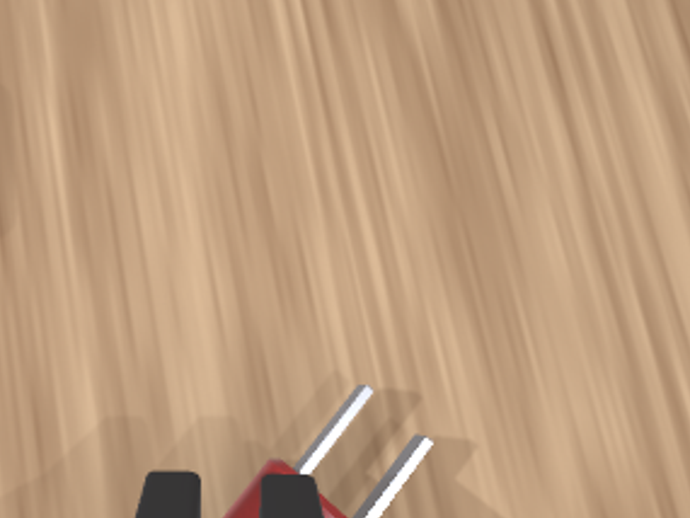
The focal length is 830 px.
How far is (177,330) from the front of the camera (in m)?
0.149

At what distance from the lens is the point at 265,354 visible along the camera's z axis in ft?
0.499

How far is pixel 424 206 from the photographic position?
163 mm

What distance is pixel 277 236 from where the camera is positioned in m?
0.155

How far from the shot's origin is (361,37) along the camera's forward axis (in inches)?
6.48

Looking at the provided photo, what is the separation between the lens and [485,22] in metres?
0.171

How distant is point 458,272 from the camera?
162mm
